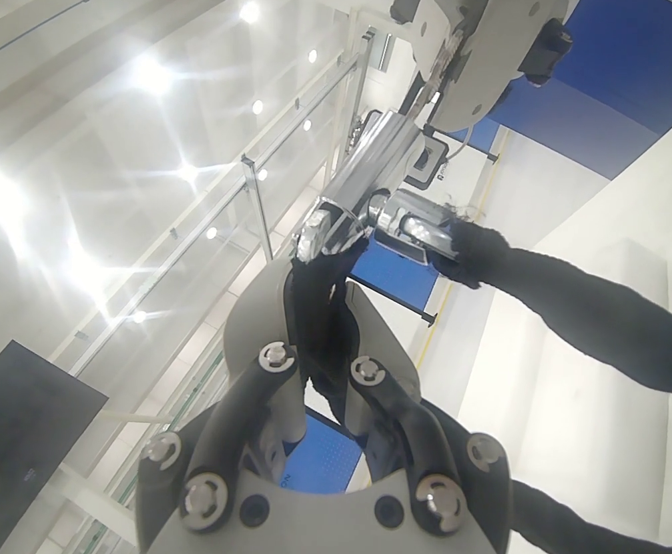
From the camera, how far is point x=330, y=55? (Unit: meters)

roughly 5.238 m

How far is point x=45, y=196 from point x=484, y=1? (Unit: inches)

roughly 157.8 in

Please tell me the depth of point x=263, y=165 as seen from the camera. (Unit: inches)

roughly 176.4 in

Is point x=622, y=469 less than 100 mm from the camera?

nope

